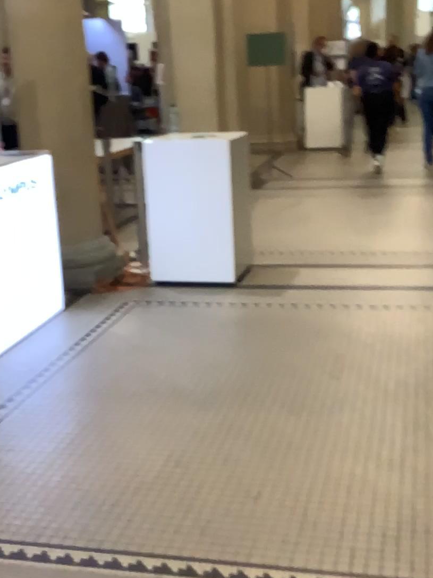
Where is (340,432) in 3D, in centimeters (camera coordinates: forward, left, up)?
(354, -51, -58)

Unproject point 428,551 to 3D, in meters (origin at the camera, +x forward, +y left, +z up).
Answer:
(2.66, -0.65, -0.80)

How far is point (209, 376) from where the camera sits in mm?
4231

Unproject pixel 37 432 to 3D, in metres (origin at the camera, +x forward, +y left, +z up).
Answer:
(3.69, 0.76, -0.61)

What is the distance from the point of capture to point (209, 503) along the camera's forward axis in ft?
9.91

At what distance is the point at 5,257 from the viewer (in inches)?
187

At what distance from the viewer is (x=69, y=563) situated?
2.70 meters

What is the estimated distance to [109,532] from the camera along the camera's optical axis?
2.87 metres

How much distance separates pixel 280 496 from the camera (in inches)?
120

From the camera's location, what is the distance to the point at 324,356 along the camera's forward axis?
14.4 ft

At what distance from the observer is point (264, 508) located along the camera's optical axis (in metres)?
2.97

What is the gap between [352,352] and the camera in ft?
14.5
